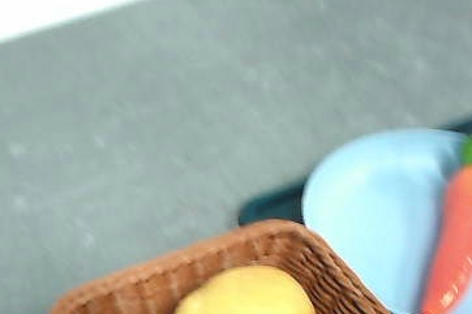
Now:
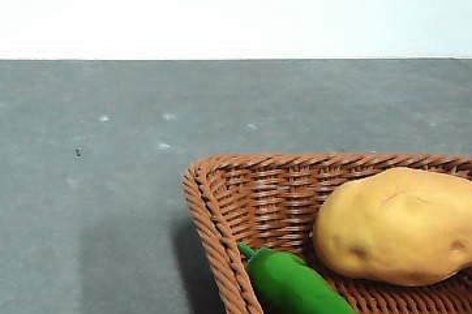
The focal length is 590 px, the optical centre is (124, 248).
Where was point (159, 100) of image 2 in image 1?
[1, 123]
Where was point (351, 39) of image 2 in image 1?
out of view
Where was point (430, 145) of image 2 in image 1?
[266, 120]
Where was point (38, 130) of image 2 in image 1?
out of view
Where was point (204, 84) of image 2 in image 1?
[40, 78]
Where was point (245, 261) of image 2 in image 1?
out of view
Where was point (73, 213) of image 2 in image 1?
out of view
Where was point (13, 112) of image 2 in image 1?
out of view
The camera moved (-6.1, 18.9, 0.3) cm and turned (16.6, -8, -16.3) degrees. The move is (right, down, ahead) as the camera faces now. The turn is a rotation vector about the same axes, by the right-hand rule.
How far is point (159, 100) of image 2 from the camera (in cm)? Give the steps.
In image 1: (1, 123)
Lens distortion: small
With the camera's turn undone = (1, 123) rotated by (-16.6, 8, 16.3) degrees = (101, 278)
Parallax in y = 278 - 100 = 178 px
Pixels from centre = 278 - 248 = 30 px
Depth = (focal length × move down - pixels from centre × move ahead) / parallax = (590 × 18.9 - 30 × 0.3) / 178 = (11151 - 9) / 178 = 11142 / 178 = 62.6 cm
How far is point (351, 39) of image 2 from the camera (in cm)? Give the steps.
In image 1: out of view, so can't triangulate
Estimated depth ≈ 77.9 cm
